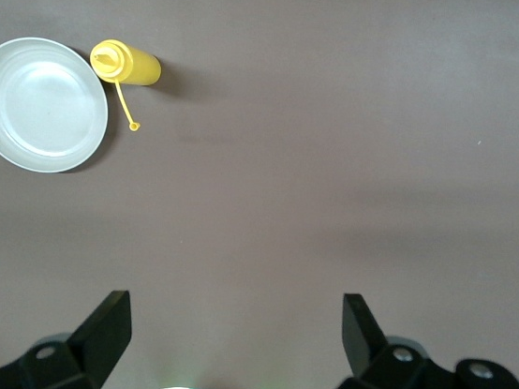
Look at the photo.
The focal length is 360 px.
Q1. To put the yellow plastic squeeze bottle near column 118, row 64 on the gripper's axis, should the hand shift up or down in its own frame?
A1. For pointing at the yellow plastic squeeze bottle near column 118, row 64, the required vertical shift in the gripper's frame is up.

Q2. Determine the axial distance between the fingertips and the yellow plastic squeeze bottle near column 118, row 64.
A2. Projected onto the approach axis, the distance from the fingertips to the yellow plastic squeeze bottle near column 118, row 64 comes to 10.3 in.

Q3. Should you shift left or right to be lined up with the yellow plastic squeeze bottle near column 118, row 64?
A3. Relative to the end effector, the yellow plastic squeeze bottle near column 118, row 64 falls on the left.

